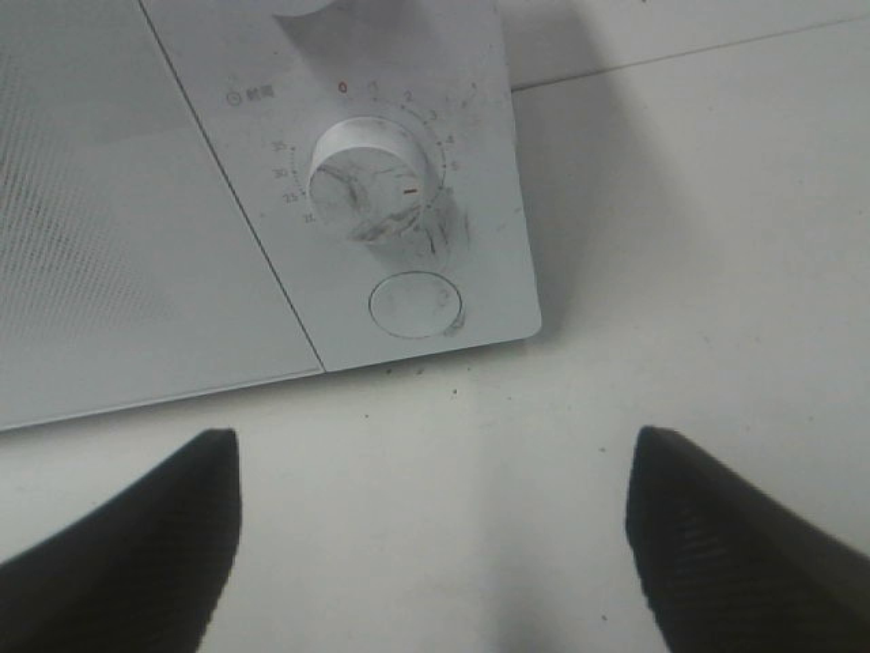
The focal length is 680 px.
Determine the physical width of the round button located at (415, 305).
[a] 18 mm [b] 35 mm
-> b
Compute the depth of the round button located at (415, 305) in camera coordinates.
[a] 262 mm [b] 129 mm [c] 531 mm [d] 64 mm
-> a
